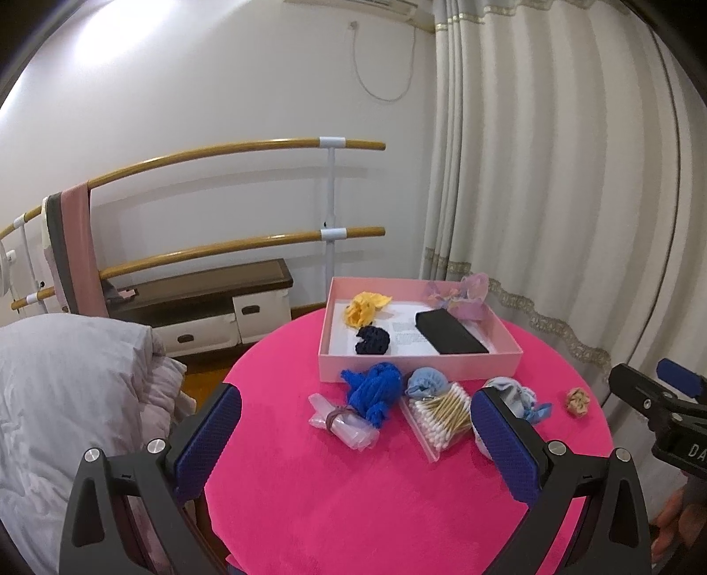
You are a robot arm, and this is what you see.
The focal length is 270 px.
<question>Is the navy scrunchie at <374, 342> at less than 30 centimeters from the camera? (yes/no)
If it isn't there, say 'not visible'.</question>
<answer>No</answer>
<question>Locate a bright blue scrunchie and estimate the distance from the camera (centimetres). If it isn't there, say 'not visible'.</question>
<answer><376, 392>, 34.2 centimeters</answer>
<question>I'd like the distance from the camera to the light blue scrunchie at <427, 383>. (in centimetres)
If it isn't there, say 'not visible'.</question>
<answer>35.3 centimeters</answer>
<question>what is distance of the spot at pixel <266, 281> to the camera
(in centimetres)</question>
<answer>137.4 centimeters</answer>
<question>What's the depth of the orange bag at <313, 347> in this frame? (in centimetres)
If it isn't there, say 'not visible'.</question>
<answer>not visible</answer>
